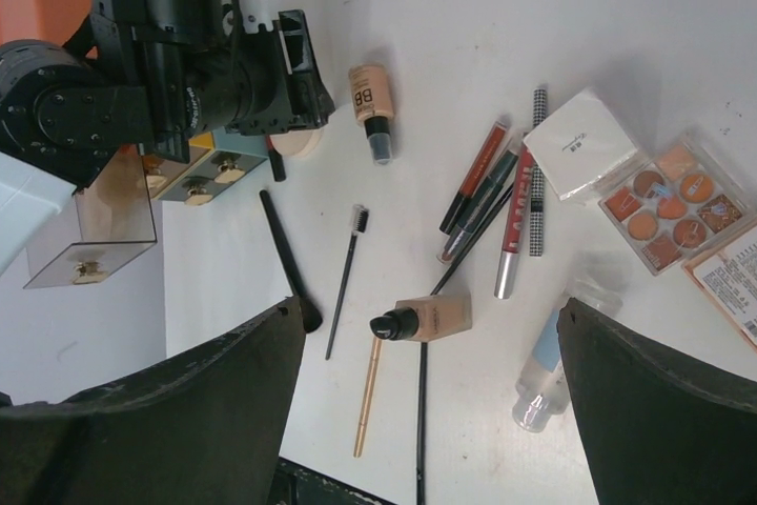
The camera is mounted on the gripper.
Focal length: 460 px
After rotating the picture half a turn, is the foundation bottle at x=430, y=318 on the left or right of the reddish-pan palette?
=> Right.
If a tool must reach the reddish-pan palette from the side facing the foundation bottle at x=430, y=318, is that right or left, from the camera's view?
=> Left.
